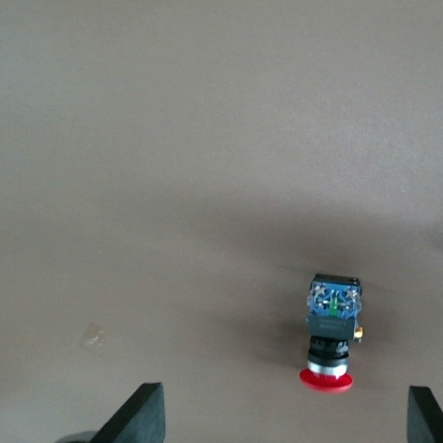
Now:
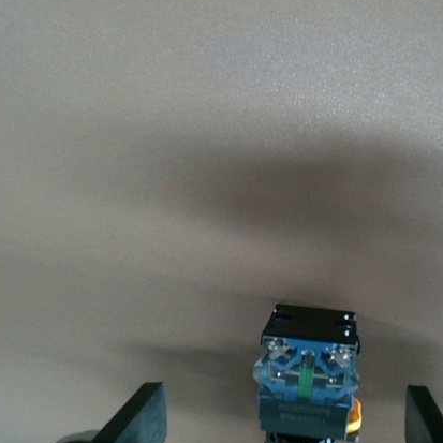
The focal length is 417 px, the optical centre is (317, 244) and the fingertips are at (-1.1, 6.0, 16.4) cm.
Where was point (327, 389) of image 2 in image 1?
[345, 311]
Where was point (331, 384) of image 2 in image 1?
[347, 308]
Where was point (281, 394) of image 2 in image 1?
[321, 313]
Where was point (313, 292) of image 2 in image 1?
[337, 266]
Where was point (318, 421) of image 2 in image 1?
[339, 328]
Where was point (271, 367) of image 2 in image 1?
[316, 299]
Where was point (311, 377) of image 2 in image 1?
[336, 304]
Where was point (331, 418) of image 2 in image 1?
[346, 327]
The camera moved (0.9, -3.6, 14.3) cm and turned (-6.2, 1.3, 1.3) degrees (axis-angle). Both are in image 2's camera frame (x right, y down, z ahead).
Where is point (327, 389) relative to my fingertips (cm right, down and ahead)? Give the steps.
In image 1: (345, 311)
Lens distortion: small
With the camera's turn undone = (345, 311) rotated by (6.2, -1.3, -1.3) degrees = (336, 265)
Shift in y = 265 − 389 = -124 px
Pixels from centre = 265 − 244 = 21 px
Depth = (focal length × move down − pixels from centre × move ahead) / shift = (417 × (-3.6) − 21 × 14.3) / (-124) = (-1501.2 − 300.3) / (-124) = -1801.5 / (-124) = 14.5 cm
Right of the camera = (x − centre x) × depth / focal length = (327 − 317) × 14.5 / 417 = 0.3 cm
Down from the camera = (y − centre y) × depth / focal length = (389 − 244) × 14.5 / 417 = 5.0 cm
From the fingertips = (right, down, depth) − fingertips = (0.3, 5.0, 14.5) − (-1.1, 6.0, 16.4) = (1.4, -1.0, -1.9) cm
Between the fingers? maybe
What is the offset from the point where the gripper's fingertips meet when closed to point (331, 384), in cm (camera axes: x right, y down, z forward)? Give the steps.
In image 1: (347, 308)
Lens distortion: small
With the camera's turn undone = (347, 308) rotated by (6.2, -1.3, -1.3) degrees = (338, 262)
Shift in y = 262 − 384 = -122 px
Pixels from centre = 262 − 244 = 18 px
Depth = (focal length × move down − pixels from centre × move ahead) / shift = (417 × (-3.6) − 18 × 14.3) / (-122) = (-1501.2 − 257.4) / (-122) = -1758.6 / (-122) = 14.4 cm
Right of the camera = (x − centre x) × depth / focal length = (331 − 317) × 14.4 / 417 = 0.5 cm
Down from the camera = (y − centre y) × depth / focal length = (384 − 244) × 14.4 / 417 = 4.8 cm
From the fingertips = (right, down, depth) − fingertips = (0.5, 4.8, 14.4) − (-1.1, 6.0, 16.4) = (1.6, -1.2, -2.0) cm
Between the fingers? maybe
